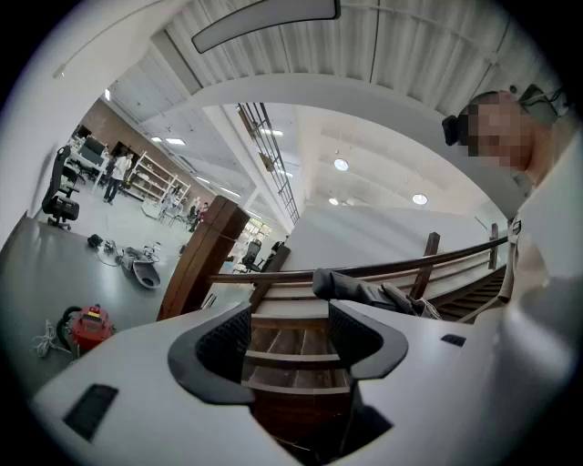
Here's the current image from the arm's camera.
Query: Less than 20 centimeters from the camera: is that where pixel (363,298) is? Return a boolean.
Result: False
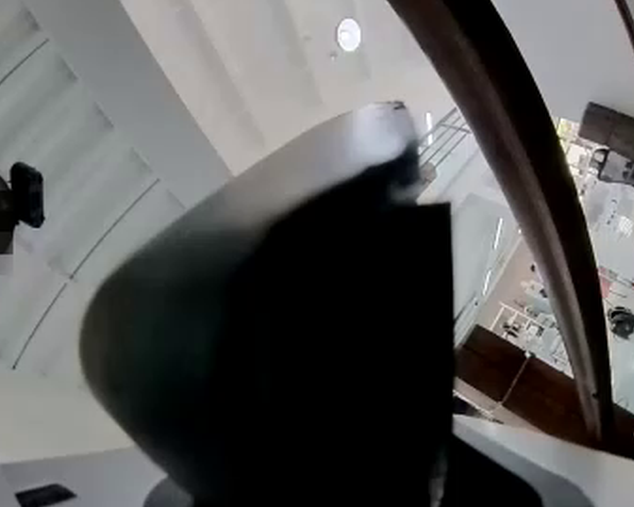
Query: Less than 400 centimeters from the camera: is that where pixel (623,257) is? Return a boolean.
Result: True
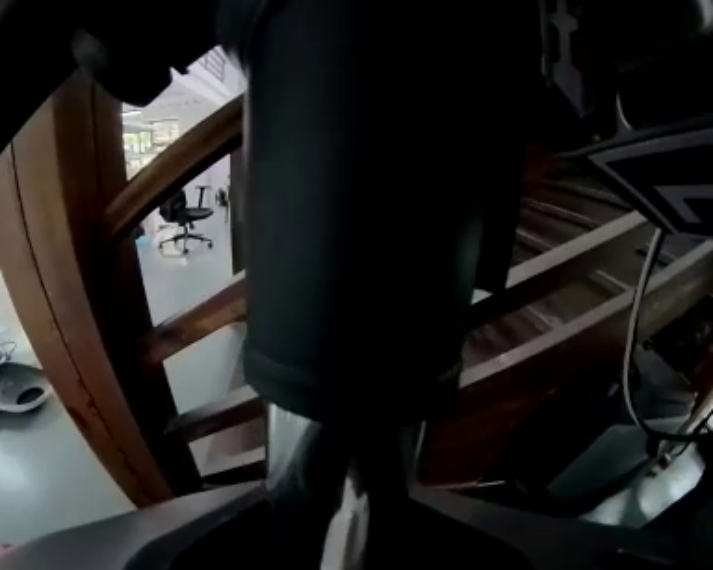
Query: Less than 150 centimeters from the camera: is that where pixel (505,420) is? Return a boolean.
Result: True
